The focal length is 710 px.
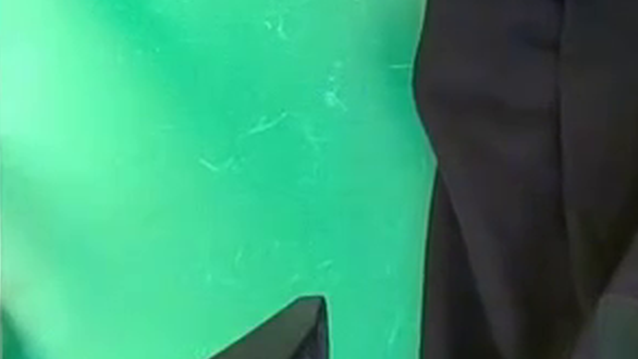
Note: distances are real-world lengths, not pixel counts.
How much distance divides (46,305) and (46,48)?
15.6 cm

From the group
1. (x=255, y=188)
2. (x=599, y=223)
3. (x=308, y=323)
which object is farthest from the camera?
(x=255, y=188)

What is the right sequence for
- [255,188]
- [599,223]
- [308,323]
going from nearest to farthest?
[308,323]
[599,223]
[255,188]

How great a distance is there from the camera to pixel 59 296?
0.332m

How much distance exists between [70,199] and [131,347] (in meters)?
0.090

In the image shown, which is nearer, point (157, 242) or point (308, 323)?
point (308, 323)

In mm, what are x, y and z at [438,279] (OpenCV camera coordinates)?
(44, 36, 252)

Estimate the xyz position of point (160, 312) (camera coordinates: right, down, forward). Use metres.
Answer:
(-0.066, 0.056, 0.304)

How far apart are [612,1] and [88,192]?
0.825 feet

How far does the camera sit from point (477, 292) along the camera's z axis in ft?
0.788

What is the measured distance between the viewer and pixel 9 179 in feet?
1.249

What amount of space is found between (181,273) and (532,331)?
154 mm

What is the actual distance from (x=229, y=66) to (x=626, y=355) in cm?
28.1

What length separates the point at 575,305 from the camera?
0.222 meters

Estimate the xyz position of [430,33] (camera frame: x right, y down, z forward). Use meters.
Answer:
(0.046, -0.059, 0.289)

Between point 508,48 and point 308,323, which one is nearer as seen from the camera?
point 308,323

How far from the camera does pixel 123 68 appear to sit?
1.251 ft

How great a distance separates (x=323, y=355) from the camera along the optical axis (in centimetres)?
9.7

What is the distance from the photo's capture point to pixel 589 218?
0.230 metres

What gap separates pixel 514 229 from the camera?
0.793 feet

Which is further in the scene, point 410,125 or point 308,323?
point 410,125

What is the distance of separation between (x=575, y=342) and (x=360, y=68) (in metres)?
0.160

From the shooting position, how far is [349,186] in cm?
29.2
